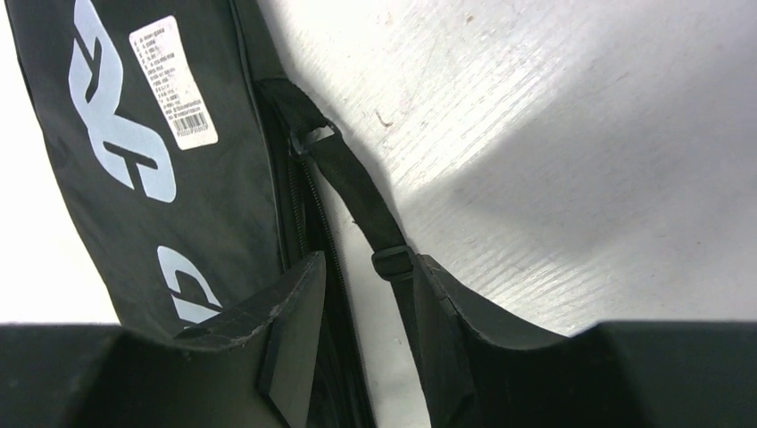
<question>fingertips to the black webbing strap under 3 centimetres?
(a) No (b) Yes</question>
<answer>a</answer>
